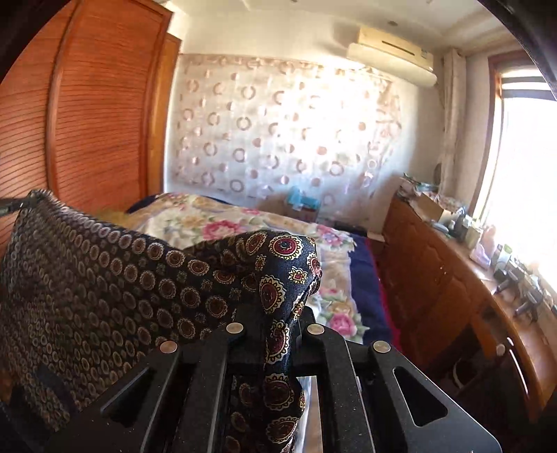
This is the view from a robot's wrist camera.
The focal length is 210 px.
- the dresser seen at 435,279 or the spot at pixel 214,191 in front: dresser seen at 435,279
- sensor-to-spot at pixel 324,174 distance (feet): 6.2
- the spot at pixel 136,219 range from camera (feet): 3.3
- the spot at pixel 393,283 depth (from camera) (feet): 5.0
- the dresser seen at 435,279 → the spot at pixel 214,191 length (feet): 6.8
